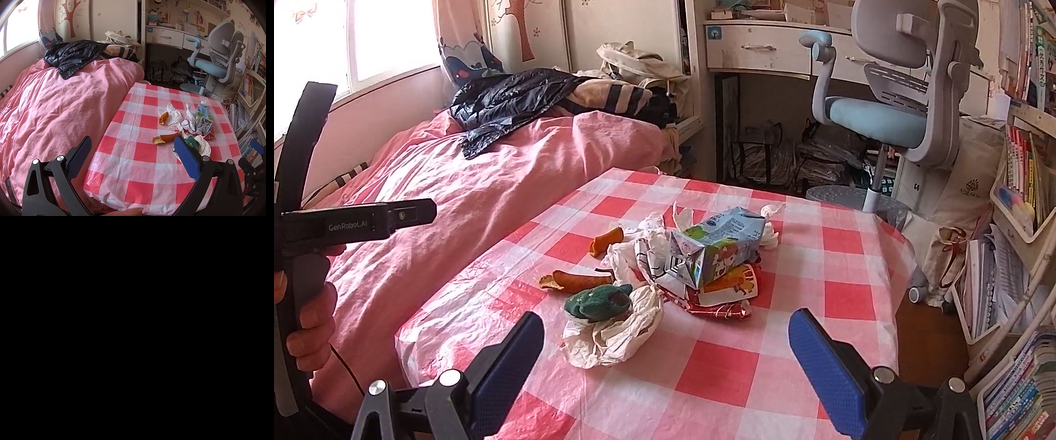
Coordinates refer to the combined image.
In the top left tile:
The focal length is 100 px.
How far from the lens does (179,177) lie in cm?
18.4

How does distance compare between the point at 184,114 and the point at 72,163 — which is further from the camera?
the point at 184,114

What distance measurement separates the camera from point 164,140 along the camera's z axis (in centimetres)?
25.5

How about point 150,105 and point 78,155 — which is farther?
point 150,105

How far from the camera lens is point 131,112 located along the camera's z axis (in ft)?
1.157

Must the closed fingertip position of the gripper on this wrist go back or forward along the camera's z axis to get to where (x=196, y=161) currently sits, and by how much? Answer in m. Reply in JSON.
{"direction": "back", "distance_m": 0.068}

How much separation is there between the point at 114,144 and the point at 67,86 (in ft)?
1.049

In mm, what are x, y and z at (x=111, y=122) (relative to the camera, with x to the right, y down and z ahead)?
(-64, 46, 313)

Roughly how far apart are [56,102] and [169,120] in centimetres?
40.7

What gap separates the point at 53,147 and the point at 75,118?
109mm

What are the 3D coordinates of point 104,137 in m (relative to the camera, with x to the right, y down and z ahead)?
(-0.078, 0.083, 0.269)

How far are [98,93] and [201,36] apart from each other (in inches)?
47.43

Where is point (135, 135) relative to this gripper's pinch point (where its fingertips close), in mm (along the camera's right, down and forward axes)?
(9, 43, 152)

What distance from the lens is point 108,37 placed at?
0.847 metres

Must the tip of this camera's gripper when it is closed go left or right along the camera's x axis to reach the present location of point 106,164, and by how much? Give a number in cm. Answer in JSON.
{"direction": "left", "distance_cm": 6.1}

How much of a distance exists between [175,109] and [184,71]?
126.2 centimetres

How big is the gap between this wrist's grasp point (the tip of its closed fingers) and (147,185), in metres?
0.146

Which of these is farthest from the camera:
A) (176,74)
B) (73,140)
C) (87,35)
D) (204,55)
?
(176,74)

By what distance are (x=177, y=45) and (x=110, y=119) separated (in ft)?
3.515

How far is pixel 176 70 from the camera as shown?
1326mm

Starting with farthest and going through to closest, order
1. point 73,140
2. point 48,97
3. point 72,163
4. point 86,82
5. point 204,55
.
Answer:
point 204,55
point 86,82
point 48,97
point 73,140
point 72,163

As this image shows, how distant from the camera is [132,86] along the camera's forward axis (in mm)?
493

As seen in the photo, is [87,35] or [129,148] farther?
[87,35]

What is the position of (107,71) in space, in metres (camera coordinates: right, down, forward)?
(-0.127, -0.191, 0.497)

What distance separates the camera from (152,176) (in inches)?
7.63

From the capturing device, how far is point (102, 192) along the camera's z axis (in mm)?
154

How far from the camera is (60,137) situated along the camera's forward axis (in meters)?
0.208
